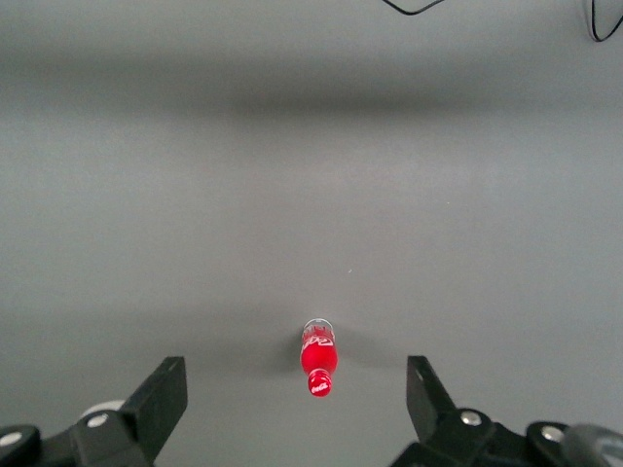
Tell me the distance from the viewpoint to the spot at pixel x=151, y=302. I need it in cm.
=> 63.3 cm
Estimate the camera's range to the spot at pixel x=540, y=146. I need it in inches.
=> 24.3 in
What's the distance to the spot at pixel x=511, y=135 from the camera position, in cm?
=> 61.5 cm
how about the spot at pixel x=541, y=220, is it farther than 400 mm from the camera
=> yes
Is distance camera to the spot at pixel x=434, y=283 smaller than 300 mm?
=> no
